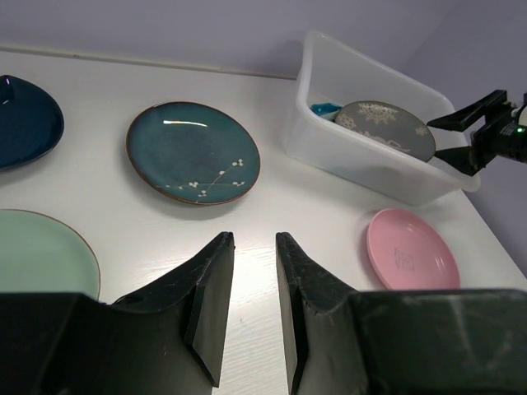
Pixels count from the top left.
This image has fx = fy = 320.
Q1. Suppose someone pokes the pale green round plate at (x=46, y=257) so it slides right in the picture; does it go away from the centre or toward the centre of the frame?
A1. toward the centre

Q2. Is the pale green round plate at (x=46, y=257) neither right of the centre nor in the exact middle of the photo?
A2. yes

